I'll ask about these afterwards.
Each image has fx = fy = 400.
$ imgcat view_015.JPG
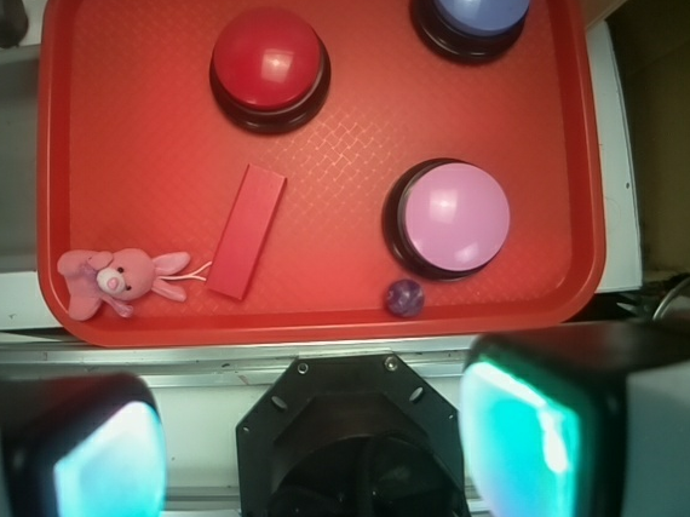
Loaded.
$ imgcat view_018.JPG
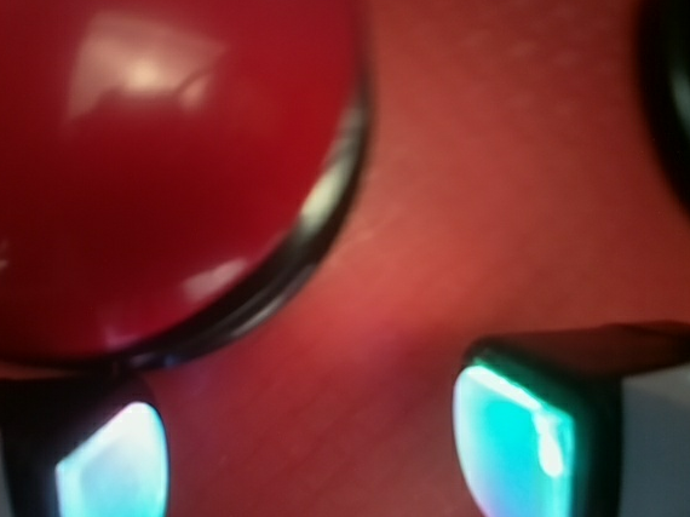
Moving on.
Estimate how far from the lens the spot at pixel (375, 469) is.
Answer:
Approx. 8.2 cm
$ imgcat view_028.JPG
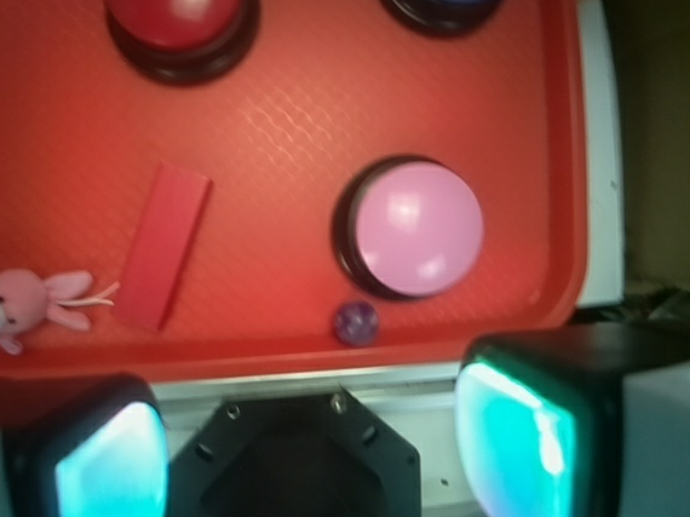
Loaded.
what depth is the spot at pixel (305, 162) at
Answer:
Approx. 23.2 cm
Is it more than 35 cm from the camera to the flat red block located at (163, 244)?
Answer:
No
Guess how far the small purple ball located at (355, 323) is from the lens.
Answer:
Approx. 22.4 cm
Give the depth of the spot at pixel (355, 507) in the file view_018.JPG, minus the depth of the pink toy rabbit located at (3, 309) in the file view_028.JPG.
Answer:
-10.3 cm
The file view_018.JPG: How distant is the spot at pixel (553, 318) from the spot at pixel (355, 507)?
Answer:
Approx. 5.9 cm
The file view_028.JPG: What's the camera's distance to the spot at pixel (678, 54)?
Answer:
Approx. 23.3 cm
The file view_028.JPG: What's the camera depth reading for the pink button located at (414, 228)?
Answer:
Approx. 21.2 cm
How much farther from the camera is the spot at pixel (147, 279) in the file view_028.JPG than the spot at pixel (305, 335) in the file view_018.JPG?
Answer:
13.3 cm
